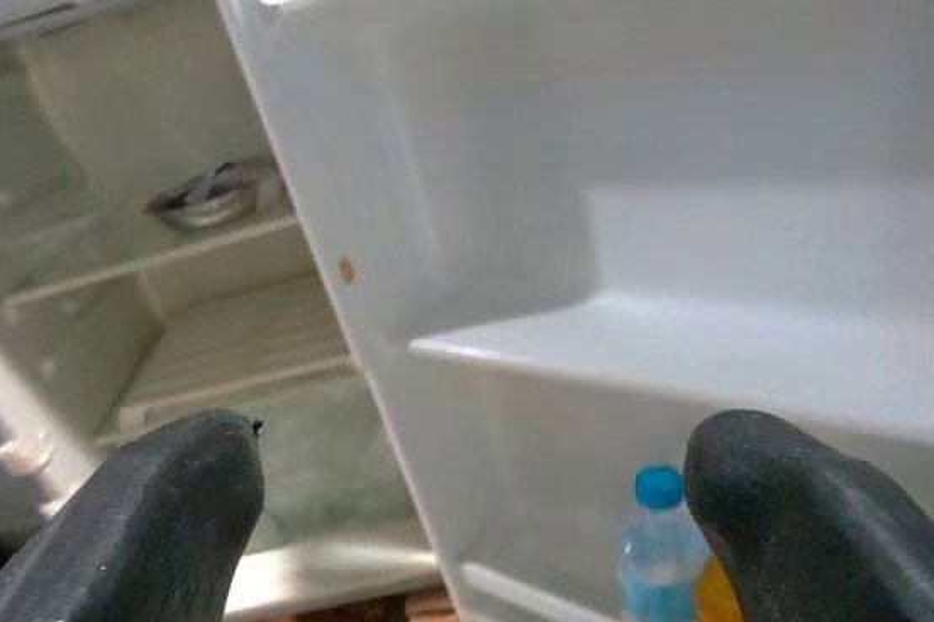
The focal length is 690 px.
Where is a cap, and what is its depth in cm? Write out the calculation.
Location: (660, 487)
Opposite edges: (659, 466), (659, 509)
Size in pixels = 509 - 466 = 43 px
True size ≈ 2.6 cm
Distance from the camera = focal length × true size / size in pixels = 690 × 2.6 / 43 = 41.7 cm
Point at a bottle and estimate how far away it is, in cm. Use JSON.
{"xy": [663, 555], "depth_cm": 44.5}
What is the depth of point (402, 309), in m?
0.443
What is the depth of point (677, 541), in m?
0.437
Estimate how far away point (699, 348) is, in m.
0.345
